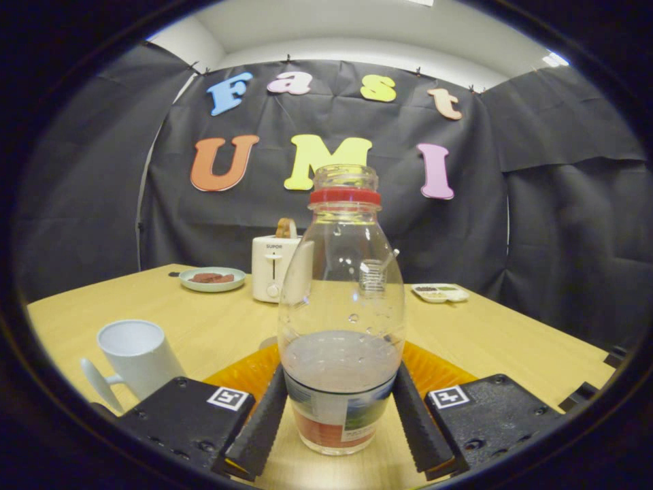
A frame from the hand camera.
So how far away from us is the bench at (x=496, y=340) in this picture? I'd say 26.2 centimetres.
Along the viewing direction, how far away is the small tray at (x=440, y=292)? 54.1 centimetres from the camera.
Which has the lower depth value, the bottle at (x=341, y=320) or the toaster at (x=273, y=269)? The bottle, it seems.
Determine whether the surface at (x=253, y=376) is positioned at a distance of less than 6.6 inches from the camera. Yes
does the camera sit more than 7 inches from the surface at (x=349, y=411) No
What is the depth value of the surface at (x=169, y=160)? The camera is 81.9 centimetres from the surface at (x=169, y=160).
